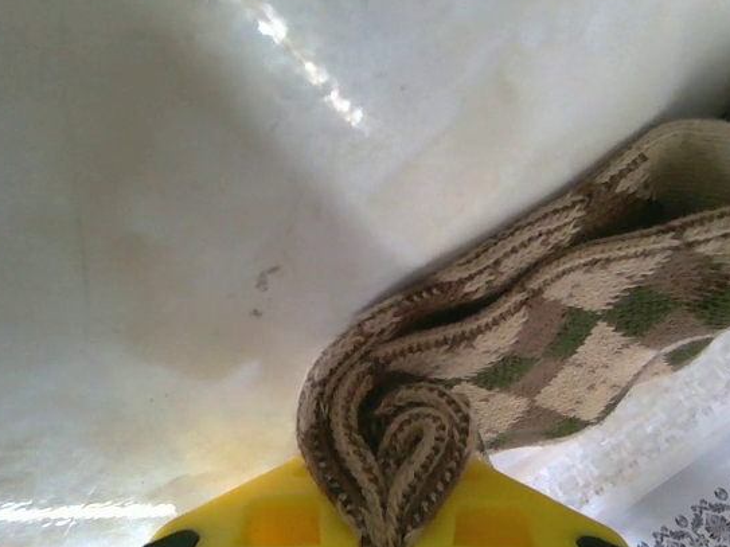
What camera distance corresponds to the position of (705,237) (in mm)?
79

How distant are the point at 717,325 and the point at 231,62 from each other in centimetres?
9.5

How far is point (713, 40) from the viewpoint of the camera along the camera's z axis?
7.1cm

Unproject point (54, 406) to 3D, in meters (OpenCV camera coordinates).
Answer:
(-0.036, 0.015, 0.061)

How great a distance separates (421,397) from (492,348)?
15mm

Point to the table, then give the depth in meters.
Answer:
(163, 226), 0.052 meters

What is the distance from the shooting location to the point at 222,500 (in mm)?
71

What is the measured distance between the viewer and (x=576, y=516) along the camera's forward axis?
67 mm

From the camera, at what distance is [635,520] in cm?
67.1

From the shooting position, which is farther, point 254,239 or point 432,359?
point 432,359

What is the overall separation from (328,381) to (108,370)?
1.18 inches

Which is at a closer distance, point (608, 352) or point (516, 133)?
point (516, 133)

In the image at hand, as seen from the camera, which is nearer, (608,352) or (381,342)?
(381,342)

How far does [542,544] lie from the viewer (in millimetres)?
63

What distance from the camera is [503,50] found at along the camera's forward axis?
0.06m

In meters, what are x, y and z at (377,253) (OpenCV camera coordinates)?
(0.002, -0.003, 0.069)

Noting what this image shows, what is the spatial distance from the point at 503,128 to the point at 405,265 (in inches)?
0.88

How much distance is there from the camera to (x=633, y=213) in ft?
0.28
